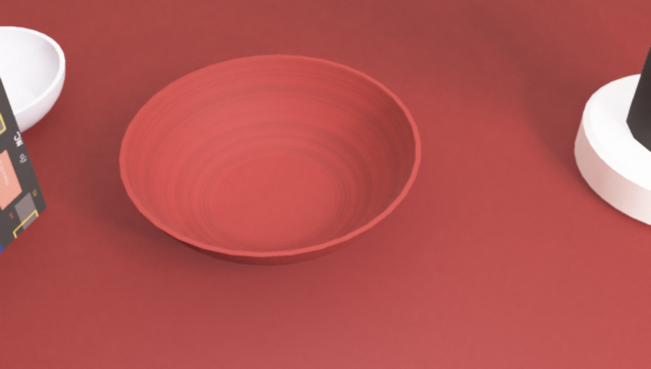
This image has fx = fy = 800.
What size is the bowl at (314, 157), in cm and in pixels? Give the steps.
Physical size: about 18.0 cm
Edges: (120, 167), (420, 153)
Size in the image = sqrt((420 - 120)^2 + (167 - 153)^2) = 300 px
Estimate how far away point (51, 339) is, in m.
0.452
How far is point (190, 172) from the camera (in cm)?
53.2
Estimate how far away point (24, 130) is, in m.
0.564
